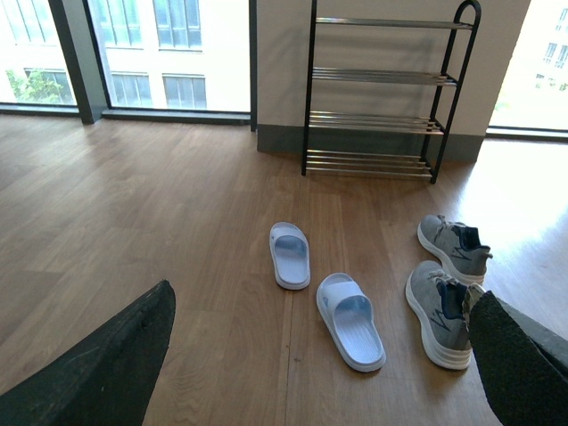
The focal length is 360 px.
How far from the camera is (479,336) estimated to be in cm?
9.1

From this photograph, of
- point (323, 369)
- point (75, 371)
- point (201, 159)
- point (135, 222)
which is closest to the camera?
point (75, 371)

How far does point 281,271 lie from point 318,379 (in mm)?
273

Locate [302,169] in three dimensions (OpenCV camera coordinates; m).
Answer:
(0.072, -0.166, 1.373)

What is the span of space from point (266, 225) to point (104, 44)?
65.94 inches

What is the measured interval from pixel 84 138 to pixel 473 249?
1.71 meters

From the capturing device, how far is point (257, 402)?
1.974 feet

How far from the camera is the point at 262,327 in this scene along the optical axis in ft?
2.41

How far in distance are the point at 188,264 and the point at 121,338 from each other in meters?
0.85

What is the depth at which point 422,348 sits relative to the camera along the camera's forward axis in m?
0.70

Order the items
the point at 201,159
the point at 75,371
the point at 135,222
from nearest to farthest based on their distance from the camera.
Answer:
the point at 75,371 < the point at 135,222 < the point at 201,159

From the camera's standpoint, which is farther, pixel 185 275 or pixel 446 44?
pixel 446 44

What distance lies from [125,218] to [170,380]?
60.4 cm

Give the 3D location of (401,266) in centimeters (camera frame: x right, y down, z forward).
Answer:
(29.8, 13.4, 89.7)

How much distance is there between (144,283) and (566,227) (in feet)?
3.96

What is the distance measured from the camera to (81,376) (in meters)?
0.06

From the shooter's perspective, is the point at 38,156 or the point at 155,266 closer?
the point at 155,266

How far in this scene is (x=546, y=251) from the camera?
960 millimetres

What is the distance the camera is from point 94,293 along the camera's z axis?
805 mm

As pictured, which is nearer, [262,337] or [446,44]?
[262,337]

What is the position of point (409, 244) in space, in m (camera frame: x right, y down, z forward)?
(0.345, 0.087, 0.973)

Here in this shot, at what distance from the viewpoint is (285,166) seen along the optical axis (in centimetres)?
142.1

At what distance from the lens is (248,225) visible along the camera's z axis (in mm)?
1044
